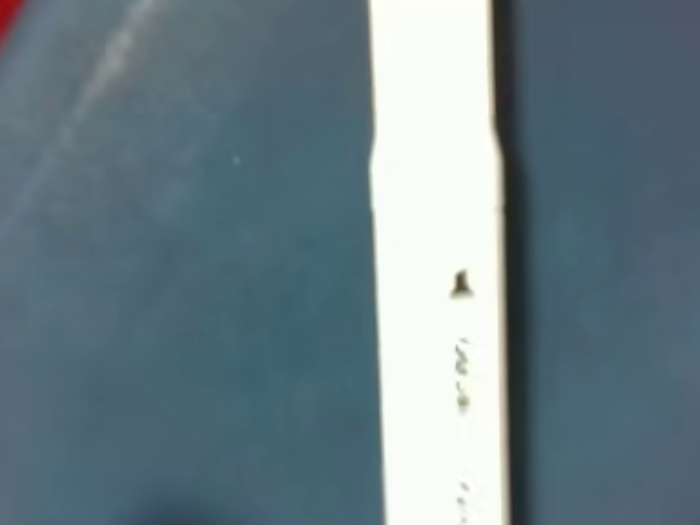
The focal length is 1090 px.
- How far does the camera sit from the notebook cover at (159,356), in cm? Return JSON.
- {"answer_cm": 14.9}
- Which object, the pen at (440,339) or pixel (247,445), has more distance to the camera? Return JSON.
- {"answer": "pixel (247,445)"}
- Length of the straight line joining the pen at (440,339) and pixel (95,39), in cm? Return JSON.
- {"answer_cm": 5.8}
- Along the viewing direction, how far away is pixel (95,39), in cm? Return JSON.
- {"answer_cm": 14.2}
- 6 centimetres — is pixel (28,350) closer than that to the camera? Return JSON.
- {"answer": false}
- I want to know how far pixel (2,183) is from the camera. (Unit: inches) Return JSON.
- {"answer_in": 5.8}
